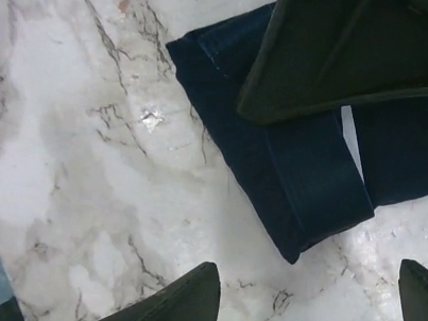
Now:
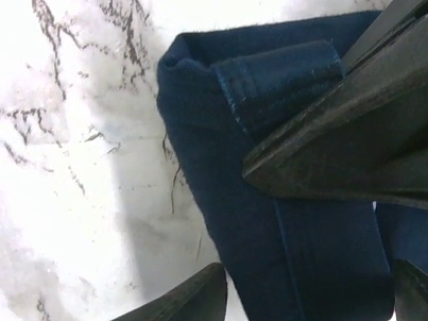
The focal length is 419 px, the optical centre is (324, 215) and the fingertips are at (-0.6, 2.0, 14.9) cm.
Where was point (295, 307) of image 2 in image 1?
[289, 208]
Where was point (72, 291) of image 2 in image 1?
[148, 229]
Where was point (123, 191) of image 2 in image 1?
[170, 151]
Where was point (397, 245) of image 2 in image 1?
[379, 159]
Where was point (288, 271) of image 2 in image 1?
[280, 181]
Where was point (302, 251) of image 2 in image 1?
[286, 161]
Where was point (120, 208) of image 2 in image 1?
[170, 164]
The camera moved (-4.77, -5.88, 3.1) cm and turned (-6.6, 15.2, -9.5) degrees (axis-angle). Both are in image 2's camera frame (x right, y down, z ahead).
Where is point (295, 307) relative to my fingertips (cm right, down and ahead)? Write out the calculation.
Same point in image 1: (289, 208)
Lens distortion: small
With the camera's turn undone = (289, 208) rotated by (6.6, -15.2, 9.5) degrees = (177, 142)
Parallax in y = 142 - 307 = -165 px
Pixels from centre = 142 - 215 = -73 px
Depth = (focal length · move down - pixels from centre · move ahead) / parallax = (419 · (-5.88) - (-73) · 3.1) / (-165) = (-2463.72 - (-226.3)) / (-165) = -2237.42 / (-165) = 13.6 cm
Right of the camera = (x - centre x) · depth / focal length = (295 - 324) · 13.6 / 419 = -0.9 cm
Down from the camera = (y - centre y) · depth / focal length = (307 - 215) · 13.6 / 419 = 3.0 cm
From the fingertips = (right, down, depth) - fingertips = (-0.9, 3.0, 13.6) - (-0.6, 2.0, 14.9) = (-0.3, 1.0, -1.3) cm
Would the fingertips close on that exact spot? yes
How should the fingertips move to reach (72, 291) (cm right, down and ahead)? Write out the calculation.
Same point in image 1: (148, 229)
Lens distortion: small
With the camera's turn undone = (148, 229) rotated by (6.6, -15.2, 9.5) degrees = (0, 134)
Parallax in y = 134 - 291 = -157 px
Pixels from centre = 134 - 215 = -81 px
Depth = (focal length · move down - pixels from centre · move ahead) / parallax = (419 · (-5.88) - (-81) · 3.1) / (-157) = (-2463.72 - (-251.1)) / (-157) = -2212.62 / (-157) = 14.1 cm
Right of the camera = (x - centre x) · depth / focal length = (72 - 324) · 14.1 / 419 = -8.5 cm
Down from the camera = (y - centre y) · depth / focal length = (291 - 215) · 14.1 / 419 = 2.6 cm
From the fingertips = (right, down, depth) - fingertips = (-8.5, 2.6, 14.1) - (-0.6, 2.0, 14.9) = (-7.9, 0.6, -0.8) cm
Would the fingertips close on that exact spot? no
